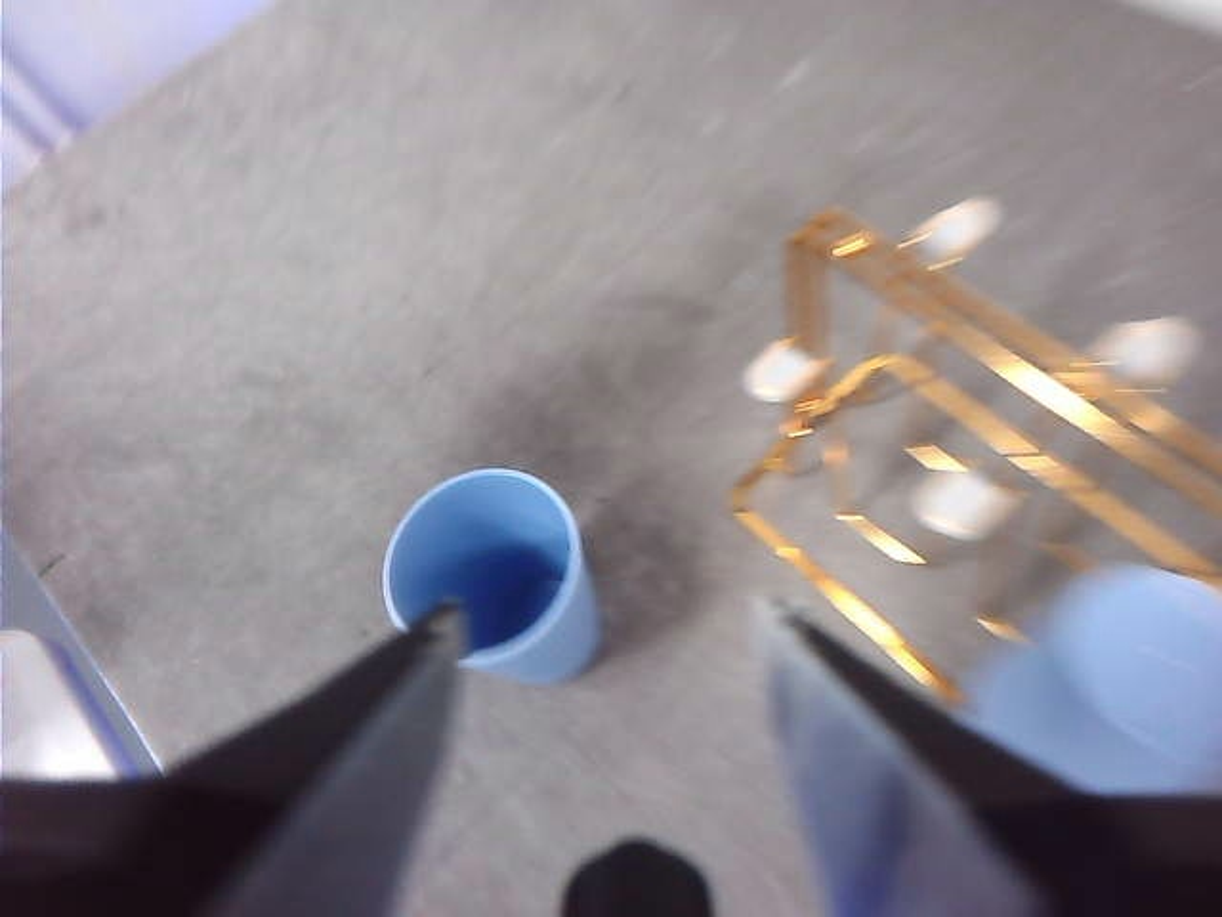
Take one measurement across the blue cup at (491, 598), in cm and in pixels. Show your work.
True size: about 8.2 cm
Edges: (473, 667), (526, 474)
Size in the image = sqrt((526 - 473)^2 + (667 - 474)^2) = 200 px
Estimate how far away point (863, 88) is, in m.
0.59
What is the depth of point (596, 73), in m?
0.63
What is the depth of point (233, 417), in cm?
53.6
